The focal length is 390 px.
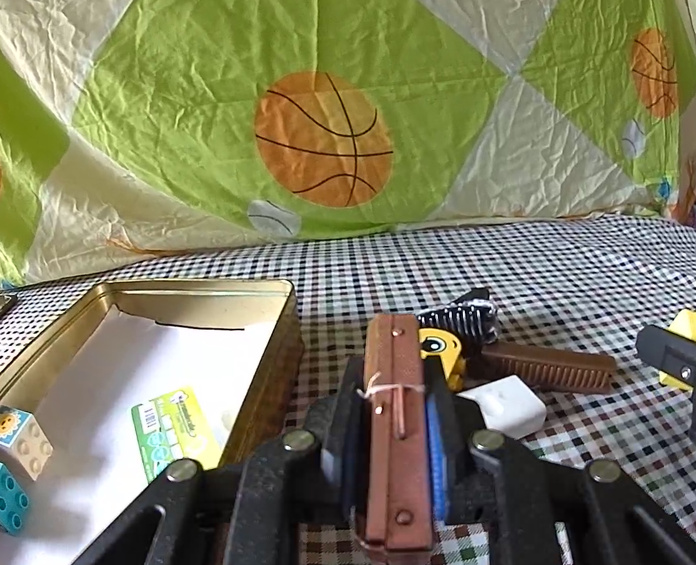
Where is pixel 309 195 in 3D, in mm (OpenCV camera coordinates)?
(-45, -99, 428)

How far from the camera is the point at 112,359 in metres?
0.264

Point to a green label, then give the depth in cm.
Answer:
[174,431], 17.3 cm

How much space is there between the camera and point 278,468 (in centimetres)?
6.9

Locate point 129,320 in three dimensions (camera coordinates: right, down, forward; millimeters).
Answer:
(-200, 35, 305)

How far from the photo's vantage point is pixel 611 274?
352 mm

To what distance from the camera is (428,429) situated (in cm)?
8.6

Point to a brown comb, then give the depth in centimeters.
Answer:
(548, 366), 21.3 centimeters

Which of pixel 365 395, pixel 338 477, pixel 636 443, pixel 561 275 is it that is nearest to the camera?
pixel 338 477

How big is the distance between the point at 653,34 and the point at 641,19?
1.30 inches

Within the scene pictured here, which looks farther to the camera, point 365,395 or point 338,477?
point 365,395

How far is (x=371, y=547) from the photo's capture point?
0.065 m

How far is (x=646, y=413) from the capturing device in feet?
0.592

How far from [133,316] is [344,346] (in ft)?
0.647

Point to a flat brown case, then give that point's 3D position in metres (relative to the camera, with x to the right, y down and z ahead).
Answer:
[395, 431], at (0.011, 0.036, 0.086)

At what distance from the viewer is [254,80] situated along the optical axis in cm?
35.6

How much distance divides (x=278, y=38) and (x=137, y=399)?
36.0 cm

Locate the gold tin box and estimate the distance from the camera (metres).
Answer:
(273,338), 0.217 metres

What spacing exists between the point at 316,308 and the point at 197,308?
0.344 feet

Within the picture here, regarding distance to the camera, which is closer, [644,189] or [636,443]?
[636,443]

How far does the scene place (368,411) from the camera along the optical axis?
9.4 centimetres

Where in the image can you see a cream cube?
[17,431]
